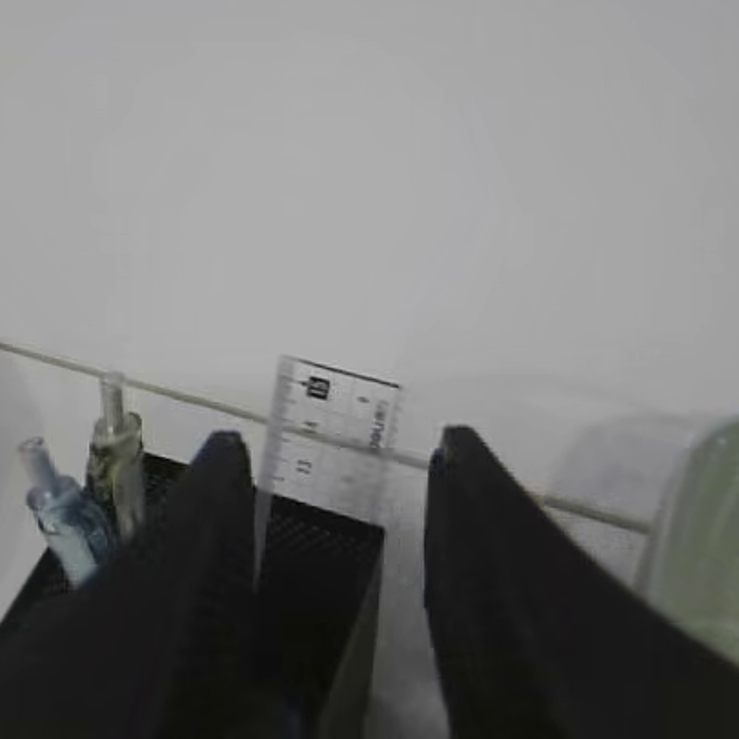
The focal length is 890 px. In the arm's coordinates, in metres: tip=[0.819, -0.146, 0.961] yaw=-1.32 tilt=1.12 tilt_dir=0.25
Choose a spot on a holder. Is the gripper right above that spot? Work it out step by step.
Holder: at (323, 592)
Going straight down, the gripper lands at: (332, 653)
Offset right in the picture ~ -0.002 m
Offset up in the picture ~ 0.013 m
Picture right, in the arm's axes = (cos(yaw), sin(yaw)) = (cos(-1.32), sin(-1.32)) = (0.248, -0.969)
Picture up, in the arm's axes = (-sin(yaw), cos(yaw)) = (0.969, 0.248)
Move = offset right * picture right + offset up * picture up = -0.002 * (0.248, -0.969) + 0.013 * (0.969, 0.248) = (0.012, 0.005) m
New position = tip + move = (0.819, -0.146) + (0.012, 0.005) = (0.831, -0.141) m
Length of the move = sqrt(0.012**2 + 0.005**2) = 0.013 m
Lined up (within 0.02 m)? 0.013 < 0.02, so yes
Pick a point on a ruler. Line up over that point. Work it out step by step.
Ruler: at (334, 434)
Going straight down, the gripper lands at: (332, 653)
Offset right in the picture ~ 0.001 m
Offset up in the picture ~ 0.041 m
Picture right, in the arm's axes = (cos(yaw), sin(yaw)) = (cos(-1.32), sin(-1.32)) = (0.248, -0.969)
Picture up, in the arm's axes = (-sin(yaw), cos(yaw)) = (0.969, 0.248)
Move = offset right * picture right + offset up * picture up = 0.001 * (0.248, -0.969) + 0.041 * (0.969, 0.248) = (0.040, 0.009) m
New position = tip + move = (0.819, -0.146) + (0.040, 0.009) = (0.859, -0.137) m
Length of the move = sqrt(0.040**2 + 0.009**2) = 0.041 m
Already lined up (within 0.02 m)? 0.041 >= 0.02, so no
